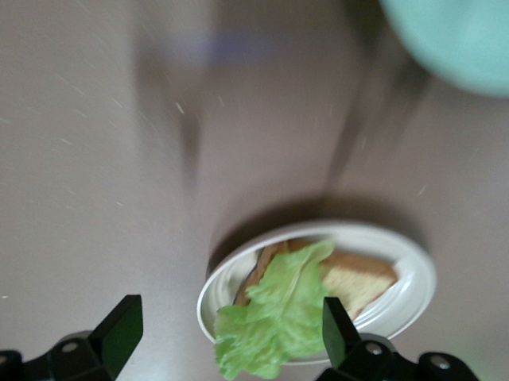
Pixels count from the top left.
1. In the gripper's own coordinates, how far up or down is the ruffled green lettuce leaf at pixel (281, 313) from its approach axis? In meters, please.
down 0.051 meters
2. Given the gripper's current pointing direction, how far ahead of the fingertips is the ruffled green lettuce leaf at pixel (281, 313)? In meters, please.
0.082 meters
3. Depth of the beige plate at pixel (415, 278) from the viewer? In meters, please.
0.256 meters
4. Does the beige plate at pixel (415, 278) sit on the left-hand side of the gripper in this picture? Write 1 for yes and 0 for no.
0
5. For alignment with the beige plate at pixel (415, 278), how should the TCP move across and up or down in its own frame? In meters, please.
right 0.145 meters and down 0.023 meters
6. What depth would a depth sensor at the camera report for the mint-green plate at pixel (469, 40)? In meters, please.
0.148 meters
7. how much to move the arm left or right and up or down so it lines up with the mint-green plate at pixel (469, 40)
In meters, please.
right 0.114 meters and up 0.134 meters
